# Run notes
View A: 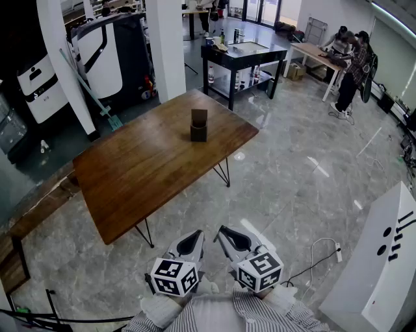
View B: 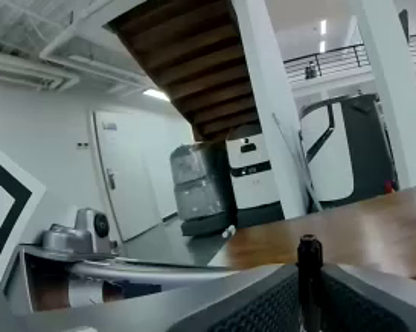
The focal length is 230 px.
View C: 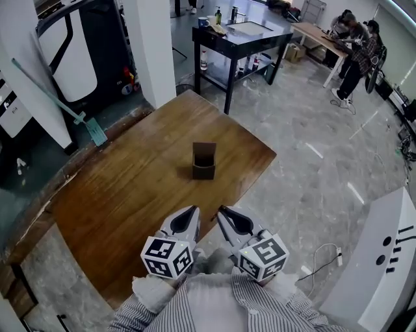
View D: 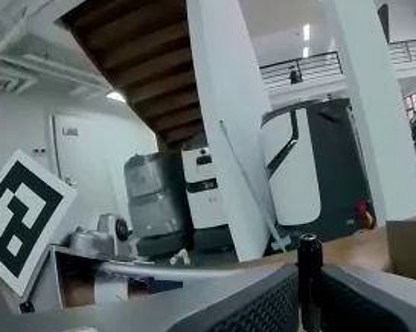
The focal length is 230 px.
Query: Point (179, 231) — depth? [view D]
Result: About 2.39m.
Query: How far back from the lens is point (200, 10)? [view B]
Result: 2.11m, roughly.
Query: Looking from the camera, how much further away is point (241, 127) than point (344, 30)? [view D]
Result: By about 0.89m.
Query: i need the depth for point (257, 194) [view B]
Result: Close to 2.24m.
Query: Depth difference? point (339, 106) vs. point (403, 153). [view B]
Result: My estimate is 0.48m.
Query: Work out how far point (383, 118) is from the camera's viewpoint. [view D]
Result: I'd estimate 0.79m.
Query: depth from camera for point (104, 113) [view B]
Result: That's 3.72m.
